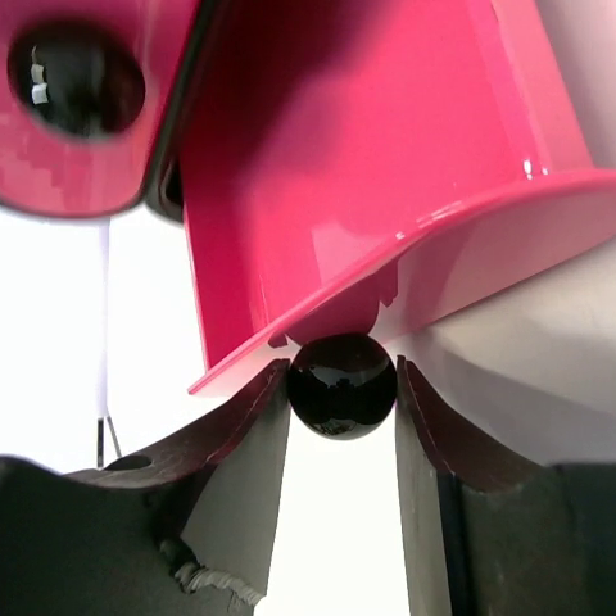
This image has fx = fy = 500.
What's the left-right separation from the fingertips to the black knob seen at [73, 73], in cm?

6.8 cm to the left

would 3 cm of forward travel leave the gripper short of the black knob seen at [73, 73]
True or false?

True

